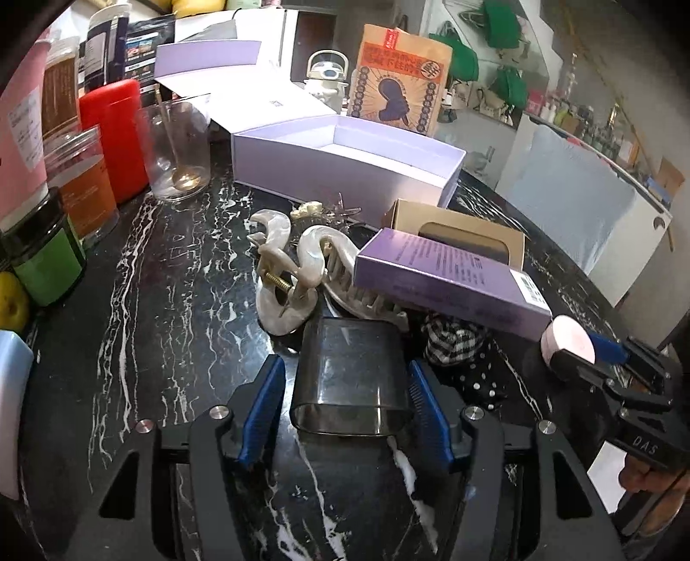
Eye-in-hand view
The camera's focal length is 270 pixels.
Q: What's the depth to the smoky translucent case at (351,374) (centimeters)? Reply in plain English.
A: Somewhere near 9.2 cm.
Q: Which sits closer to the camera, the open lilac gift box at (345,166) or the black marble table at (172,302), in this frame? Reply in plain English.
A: That would be the black marble table.
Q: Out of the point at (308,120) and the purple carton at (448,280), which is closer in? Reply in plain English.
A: The closer one is the purple carton at (448,280).
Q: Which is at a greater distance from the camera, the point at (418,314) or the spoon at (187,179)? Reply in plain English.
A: It would be the spoon at (187,179).
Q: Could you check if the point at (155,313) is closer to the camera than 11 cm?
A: No.
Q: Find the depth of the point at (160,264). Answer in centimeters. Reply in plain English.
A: 16.4 cm or so.
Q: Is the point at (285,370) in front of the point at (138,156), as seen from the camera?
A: Yes.
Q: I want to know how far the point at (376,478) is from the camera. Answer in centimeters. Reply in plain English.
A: The point at (376,478) sits about 9.4 cm away.
